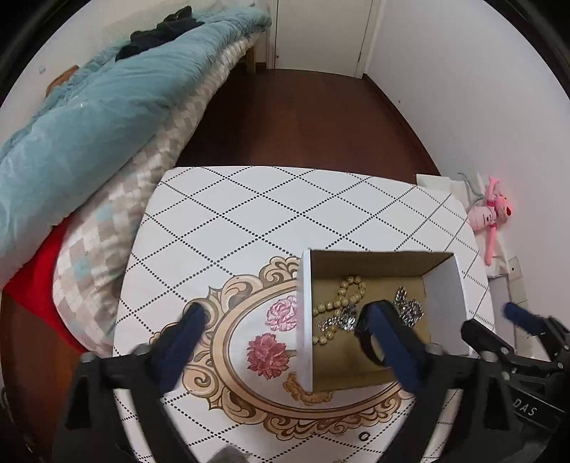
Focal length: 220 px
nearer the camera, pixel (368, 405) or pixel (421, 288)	pixel (368, 405)
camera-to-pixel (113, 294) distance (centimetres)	23.7
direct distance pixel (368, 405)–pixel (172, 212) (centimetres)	34.6
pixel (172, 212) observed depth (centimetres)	27.4
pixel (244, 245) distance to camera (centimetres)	25.8
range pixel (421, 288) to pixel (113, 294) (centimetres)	42.8
